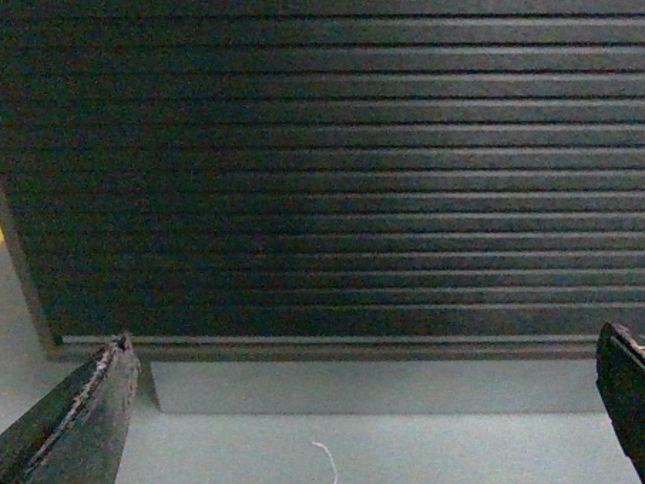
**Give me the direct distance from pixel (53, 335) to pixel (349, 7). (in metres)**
around 0.473 m

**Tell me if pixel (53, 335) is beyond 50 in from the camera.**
no

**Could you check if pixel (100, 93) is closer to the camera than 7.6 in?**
no

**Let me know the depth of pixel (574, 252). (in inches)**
around 22.2 in

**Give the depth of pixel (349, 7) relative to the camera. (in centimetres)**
around 44.7 cm

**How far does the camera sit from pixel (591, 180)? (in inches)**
around 20.4 in

